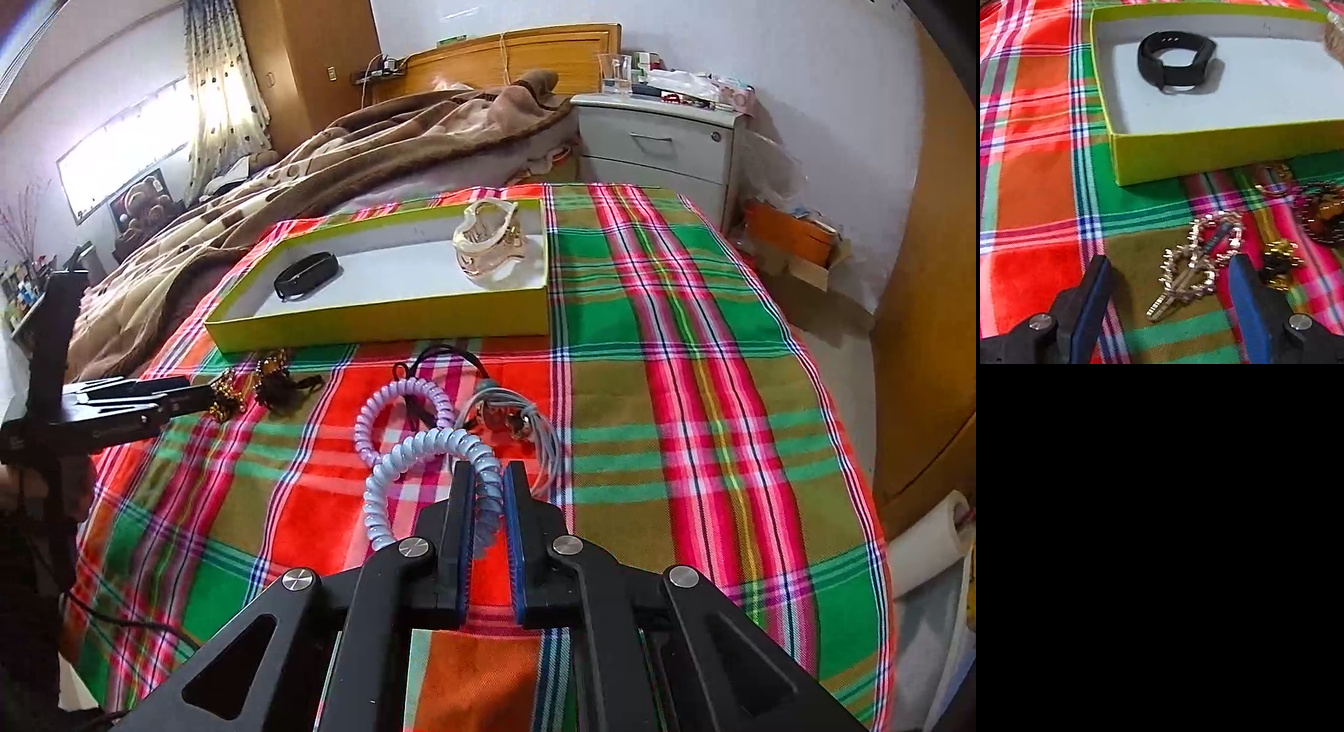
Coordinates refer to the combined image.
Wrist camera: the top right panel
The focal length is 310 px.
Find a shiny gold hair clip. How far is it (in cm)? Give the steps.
Position in the image: (1194, 264)
Opposite edges: (1166, 248), (1216, 280)
Apparent span = sqrt((1216 - 1166)^2 + (280 - 248)^2) = 59 px
Physical span ≈ 2.6 cm
Depth = focal length * physical span / apparent span = 310 * 2.6 / 59 = 13.7 cm
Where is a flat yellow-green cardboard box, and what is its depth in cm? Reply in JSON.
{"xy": [1254, 149], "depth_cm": 15.1}
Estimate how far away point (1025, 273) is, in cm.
11.8
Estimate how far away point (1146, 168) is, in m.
0.14
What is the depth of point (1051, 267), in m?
0.12
